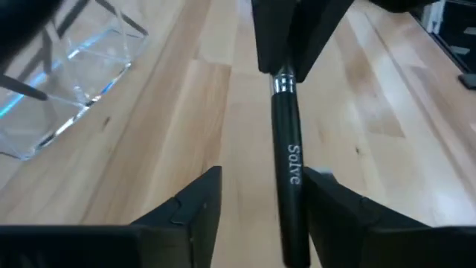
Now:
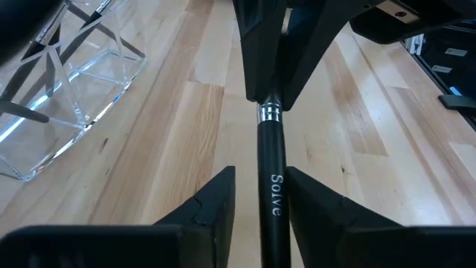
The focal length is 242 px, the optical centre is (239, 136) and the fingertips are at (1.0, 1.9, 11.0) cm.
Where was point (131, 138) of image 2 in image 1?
[134, 116]
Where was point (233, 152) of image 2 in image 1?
[241, 132]
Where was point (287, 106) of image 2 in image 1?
[301, 78]
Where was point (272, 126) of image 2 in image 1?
[287, 98]
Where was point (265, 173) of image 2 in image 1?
[281, 144]
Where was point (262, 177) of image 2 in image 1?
[278, 147]
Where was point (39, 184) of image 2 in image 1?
[39, 164]
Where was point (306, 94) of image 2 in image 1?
[317, 73]
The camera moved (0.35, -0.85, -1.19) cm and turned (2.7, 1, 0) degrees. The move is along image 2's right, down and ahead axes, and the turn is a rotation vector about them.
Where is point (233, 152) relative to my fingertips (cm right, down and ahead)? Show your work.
Match in image 1: (241, 132)
Lens distortion: small, but the point shifts too little to triangulate reliably
Depth: about 22.1 cm
Right of the camera = (x - centre x) * depth / focal length = (233 - 239) * 22.1 / 242 = -0.5 cm
Down from the camera = (y - centre y) * depth / focal length = (152 - 136) * 22.1 / 242 = 1.5 cm
Offset = (right, down, depth) - fingertips = (-0.5, 1.5, 22.1) - (1.0, 1.9, 11.0) = (-1.5, -0.4, 11.1) cm
Between the fingers? no
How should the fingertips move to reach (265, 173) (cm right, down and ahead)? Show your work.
Match in image 1: (281, 144)
Lens distortion: small
Without the rotation = (281, 144) rotated by (-2.7, -1, 0) degrees = (277, 155)
Parallax in y = 155 - 173 = -18 px
Pixels from centre = 155 - 136 = 19 px
Depth = (focal length * move down - pixels from centre * move ahead) / parallax = (242 * (-0.85) - 19 * (-1.19)) / (-18) = (-205.7 - (-22.61)) / (-18) = -183.09 / (-18) = 10.2 cm
Right of the camera = (x - centre x) * depth / focal length = (265 - 239) * 10.2 / 242 = 1.1 cm
Down from the camera = (y - centre y) * depth / focal length = (173 - 136) * 10.2 / 242 = 1.6 cm
Offset = (right, down, depth) - fingertips = (1.1, 1.6, 10.2) - (1.0, 1.9, 11.0) = (0.1, -0.3, -0.8) cm
Between the fingers? yes
